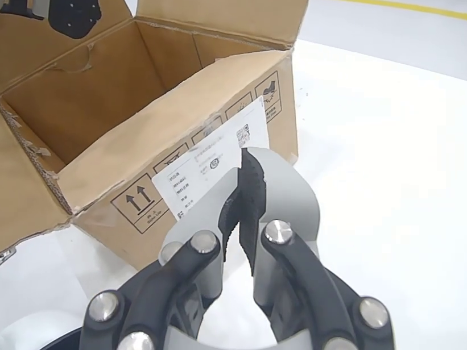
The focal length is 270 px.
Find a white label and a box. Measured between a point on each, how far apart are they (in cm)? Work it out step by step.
White label: at (185, 180), depth: about 23.0 cm
Box: at (76, 129), depth: about 43.3 cm
Difference in the image plane: about 22.9 cm
Depth difference = 43.3 - 23.0 = 20.3 cm
Total distance = sqrt(difference in the image plane^2 + depth difference^2) = sqrt(22.9^2 + 20.3^2) = 30.6 cm
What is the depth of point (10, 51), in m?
0.334
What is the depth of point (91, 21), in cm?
24.0
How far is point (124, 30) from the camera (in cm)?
41.3
